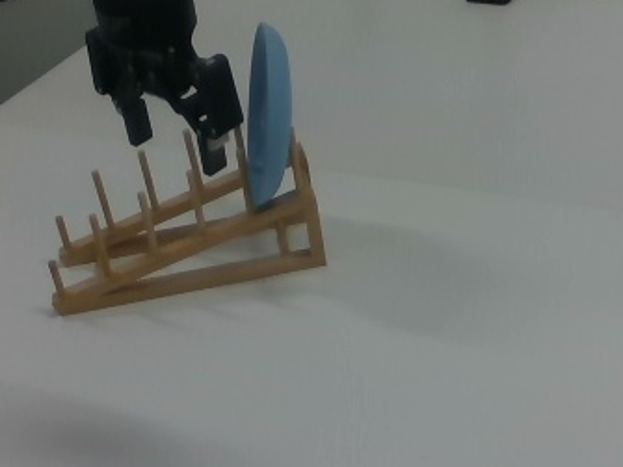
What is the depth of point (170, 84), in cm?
87.5
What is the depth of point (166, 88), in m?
0.874
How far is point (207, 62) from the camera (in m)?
0.849
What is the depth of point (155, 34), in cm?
84.2
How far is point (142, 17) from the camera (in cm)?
83.3
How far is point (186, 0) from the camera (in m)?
0.853
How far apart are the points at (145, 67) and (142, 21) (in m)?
0.060
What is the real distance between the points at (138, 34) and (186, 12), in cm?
4.2
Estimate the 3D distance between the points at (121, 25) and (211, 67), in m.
0.073
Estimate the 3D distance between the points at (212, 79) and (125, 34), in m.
0.072
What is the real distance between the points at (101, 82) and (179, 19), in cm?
12.7
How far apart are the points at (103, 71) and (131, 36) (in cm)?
10.0
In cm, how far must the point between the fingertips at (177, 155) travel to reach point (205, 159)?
5.3
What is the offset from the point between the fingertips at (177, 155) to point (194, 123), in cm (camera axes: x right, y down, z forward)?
2.1, -2.1, -6.2
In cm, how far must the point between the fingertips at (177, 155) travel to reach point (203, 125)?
7.3
